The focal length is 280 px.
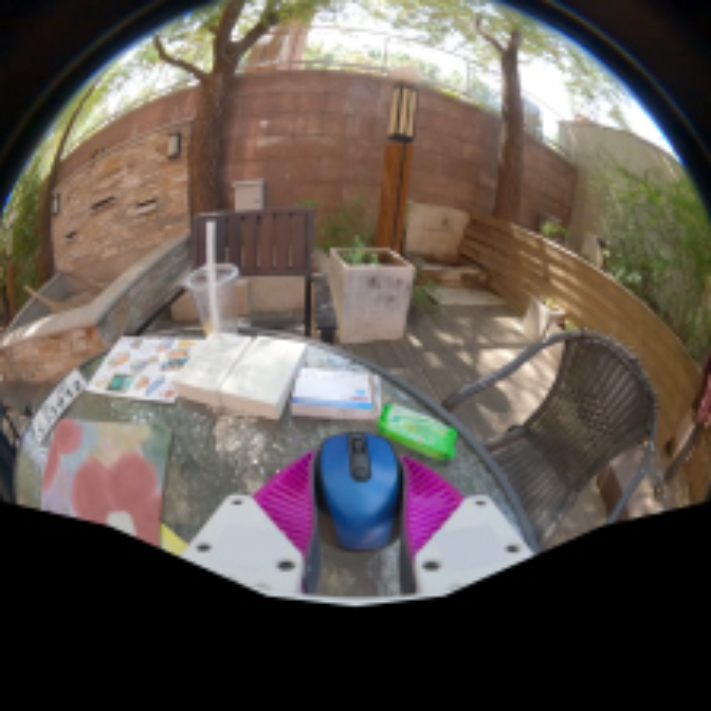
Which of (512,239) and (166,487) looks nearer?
(166,487)

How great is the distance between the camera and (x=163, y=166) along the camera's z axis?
1.792m

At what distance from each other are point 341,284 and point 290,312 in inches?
28.57

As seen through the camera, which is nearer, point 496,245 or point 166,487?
point 166,487

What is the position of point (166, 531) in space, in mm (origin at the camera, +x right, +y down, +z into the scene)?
(-178, 167, 170)

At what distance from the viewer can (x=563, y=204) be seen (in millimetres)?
3201

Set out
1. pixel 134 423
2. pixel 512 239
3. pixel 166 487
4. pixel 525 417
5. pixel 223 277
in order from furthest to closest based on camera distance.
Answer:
pixel 512 239 > pixel 525 417 > pixel 223 277 > pixel 134 423 > pixel 166 487

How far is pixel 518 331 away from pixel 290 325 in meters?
2.036

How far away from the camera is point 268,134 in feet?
7.000

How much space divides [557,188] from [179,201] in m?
5.452

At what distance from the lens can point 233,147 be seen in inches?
82.78

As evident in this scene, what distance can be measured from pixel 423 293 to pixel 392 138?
1418mm

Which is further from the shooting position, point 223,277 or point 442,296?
point 442,296

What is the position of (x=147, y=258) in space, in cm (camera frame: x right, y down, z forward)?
(-175.0, -80.6, 172.4)

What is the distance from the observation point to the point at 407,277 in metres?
1.580

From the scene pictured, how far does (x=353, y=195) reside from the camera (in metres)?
2.790

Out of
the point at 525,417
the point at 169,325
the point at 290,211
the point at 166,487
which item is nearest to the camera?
the point at 166,487

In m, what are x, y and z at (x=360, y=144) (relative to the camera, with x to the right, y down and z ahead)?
(0.049, -2.346, 2.438)

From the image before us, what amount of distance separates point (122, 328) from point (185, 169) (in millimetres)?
1883

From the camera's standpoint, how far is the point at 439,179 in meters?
2.831

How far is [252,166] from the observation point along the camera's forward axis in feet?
7.599

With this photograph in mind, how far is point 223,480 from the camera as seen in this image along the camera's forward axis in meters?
0.233

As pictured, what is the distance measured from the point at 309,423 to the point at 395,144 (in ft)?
6.595
